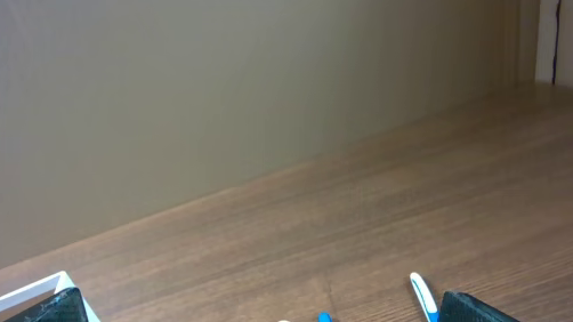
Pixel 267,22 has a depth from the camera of 55.4 cm.
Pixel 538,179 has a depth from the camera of 42.0 cm.
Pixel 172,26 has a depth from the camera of 53.0 cm.
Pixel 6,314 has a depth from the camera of 31.3 cm.
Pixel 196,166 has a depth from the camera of 61.3 cm.
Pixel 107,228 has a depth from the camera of 62.1 cm.
